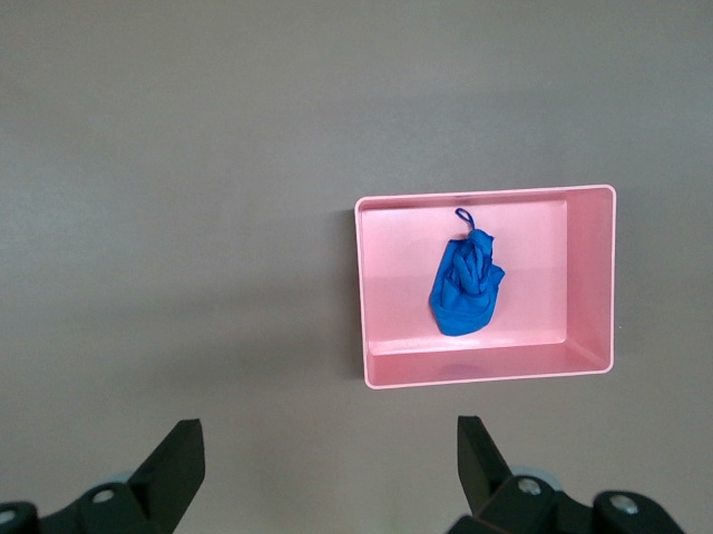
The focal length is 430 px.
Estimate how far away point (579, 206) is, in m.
0.584
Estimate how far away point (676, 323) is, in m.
0.639
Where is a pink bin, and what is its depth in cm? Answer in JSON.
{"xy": [550, 328], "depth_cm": 63.6}
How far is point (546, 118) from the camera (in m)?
0.596
